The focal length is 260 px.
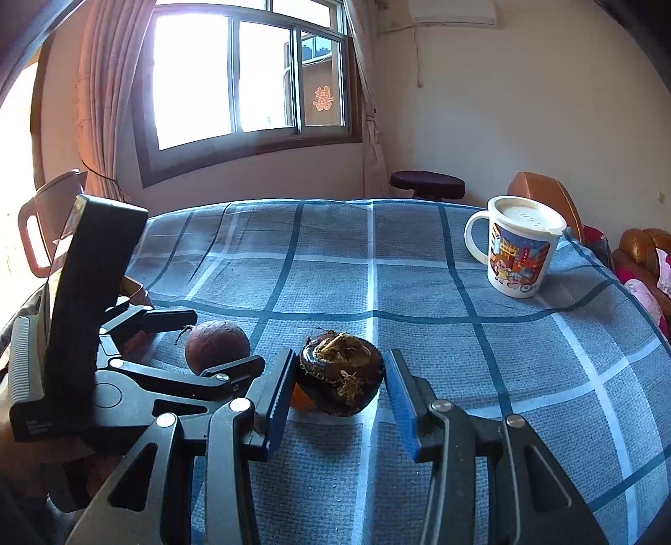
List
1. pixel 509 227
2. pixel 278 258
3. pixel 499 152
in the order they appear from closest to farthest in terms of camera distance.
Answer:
pixel 509 227
pixel 278 258
pixel 499 152

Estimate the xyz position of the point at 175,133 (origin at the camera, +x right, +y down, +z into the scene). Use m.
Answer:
(-0.838, -0.801, 0.949)

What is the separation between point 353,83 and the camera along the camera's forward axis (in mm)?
1706

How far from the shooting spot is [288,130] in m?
1.510

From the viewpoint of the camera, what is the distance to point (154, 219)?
402 millimetres

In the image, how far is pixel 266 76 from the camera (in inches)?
47.46

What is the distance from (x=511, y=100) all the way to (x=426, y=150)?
970 millimetres

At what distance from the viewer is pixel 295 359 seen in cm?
11.8

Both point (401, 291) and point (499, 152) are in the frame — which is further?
point (499, 152)

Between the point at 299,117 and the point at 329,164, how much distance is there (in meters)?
0.469

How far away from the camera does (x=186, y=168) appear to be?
1.015 m

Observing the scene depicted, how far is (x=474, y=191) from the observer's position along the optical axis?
1.967m

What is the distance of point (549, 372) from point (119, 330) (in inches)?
12.99

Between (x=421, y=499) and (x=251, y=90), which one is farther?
(x=251, y=90)

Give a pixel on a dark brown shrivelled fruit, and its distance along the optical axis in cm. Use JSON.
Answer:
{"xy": [342, 377], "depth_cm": 10.5}

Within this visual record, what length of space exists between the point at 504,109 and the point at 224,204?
2.301 m

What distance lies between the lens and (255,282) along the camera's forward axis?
29.5 cm

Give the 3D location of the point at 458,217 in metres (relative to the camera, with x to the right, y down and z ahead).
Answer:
(0.169, -0.101, 0.327)
